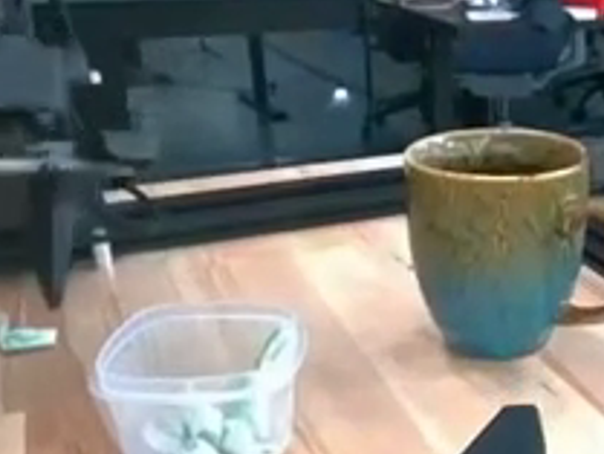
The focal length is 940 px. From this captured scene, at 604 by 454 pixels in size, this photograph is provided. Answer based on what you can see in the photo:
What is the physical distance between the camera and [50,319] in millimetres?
626

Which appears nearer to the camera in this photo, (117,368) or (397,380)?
(117,368)

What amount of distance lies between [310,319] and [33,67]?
0.694 ft

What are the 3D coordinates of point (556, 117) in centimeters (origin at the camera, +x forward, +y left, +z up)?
(362.9, -100.4, 43.8)

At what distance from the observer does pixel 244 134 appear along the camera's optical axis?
3499mm

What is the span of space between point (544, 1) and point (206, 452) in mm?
2290

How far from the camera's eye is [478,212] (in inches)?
18.65

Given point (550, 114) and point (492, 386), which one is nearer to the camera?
point (492, 386)

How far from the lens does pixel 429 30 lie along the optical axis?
2.593 meters

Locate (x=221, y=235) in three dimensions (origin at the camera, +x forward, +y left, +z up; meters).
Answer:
(0.756, 0.058, -0.007)

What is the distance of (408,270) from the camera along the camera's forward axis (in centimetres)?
66.4

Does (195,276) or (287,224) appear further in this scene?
(287,224)

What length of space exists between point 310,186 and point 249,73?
298.4cm

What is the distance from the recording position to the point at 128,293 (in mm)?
659

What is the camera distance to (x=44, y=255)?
1.832 feet

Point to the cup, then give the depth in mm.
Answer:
[495, 258], 482 mm

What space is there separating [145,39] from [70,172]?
0.695 metres

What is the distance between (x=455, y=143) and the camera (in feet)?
1.787
